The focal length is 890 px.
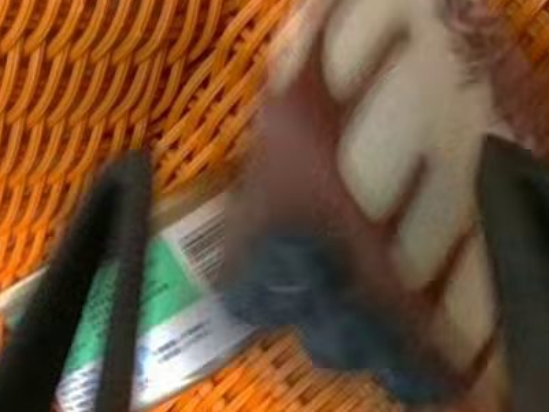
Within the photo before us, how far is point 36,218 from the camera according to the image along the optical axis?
24.9 cm

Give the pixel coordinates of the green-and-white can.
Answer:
[158,314]

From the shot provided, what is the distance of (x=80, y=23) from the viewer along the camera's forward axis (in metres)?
0.199

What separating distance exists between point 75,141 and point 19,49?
3.9 cm

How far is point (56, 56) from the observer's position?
0.203 m

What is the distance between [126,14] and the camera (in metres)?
0.202

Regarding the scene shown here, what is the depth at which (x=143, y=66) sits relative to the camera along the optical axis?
21.8 cm

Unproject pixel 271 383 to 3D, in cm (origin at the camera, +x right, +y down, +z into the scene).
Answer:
(-0.1, 4.8, 24.0)

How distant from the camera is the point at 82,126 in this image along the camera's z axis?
0.226m

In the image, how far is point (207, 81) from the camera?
22.4 cm

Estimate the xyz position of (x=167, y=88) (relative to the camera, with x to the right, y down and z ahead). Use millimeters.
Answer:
(-28, -30, 227)

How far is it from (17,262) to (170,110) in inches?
2.81

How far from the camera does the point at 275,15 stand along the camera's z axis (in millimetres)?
207
